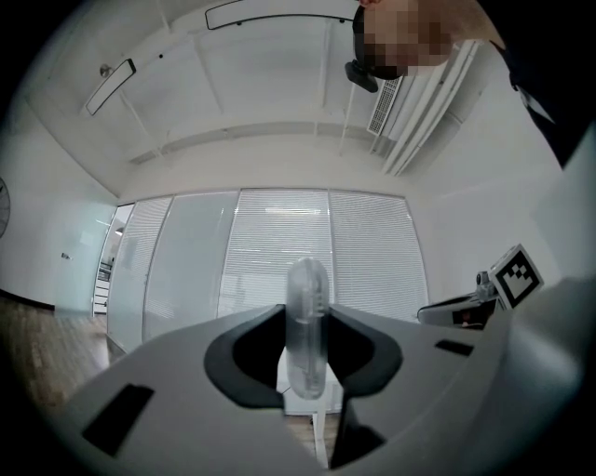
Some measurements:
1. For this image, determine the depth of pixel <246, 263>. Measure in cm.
122
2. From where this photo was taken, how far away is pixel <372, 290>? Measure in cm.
115
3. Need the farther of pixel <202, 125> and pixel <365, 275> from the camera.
pixel <202, 125>
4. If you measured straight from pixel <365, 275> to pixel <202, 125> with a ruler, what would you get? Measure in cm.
283
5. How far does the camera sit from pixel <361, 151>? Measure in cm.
183
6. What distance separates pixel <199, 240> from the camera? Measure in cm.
128
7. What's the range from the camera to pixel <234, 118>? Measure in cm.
146
